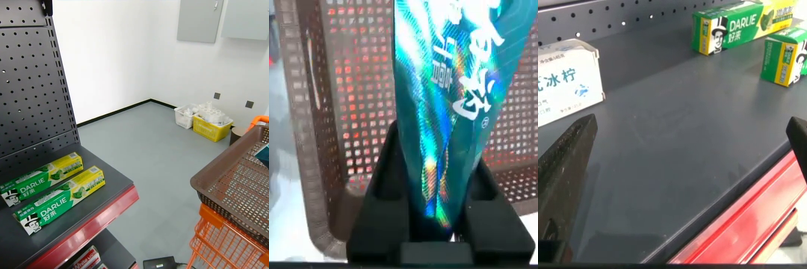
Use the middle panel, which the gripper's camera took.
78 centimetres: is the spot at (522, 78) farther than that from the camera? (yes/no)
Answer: No
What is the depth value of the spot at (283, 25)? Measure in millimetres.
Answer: ~215 millimetres
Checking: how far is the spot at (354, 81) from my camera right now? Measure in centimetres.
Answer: ~29.0 centimetres
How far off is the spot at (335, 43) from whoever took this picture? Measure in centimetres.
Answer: ~28.1 centimetres
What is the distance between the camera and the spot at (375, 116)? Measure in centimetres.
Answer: ~30.2 centimetres
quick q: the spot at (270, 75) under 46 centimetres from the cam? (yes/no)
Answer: No
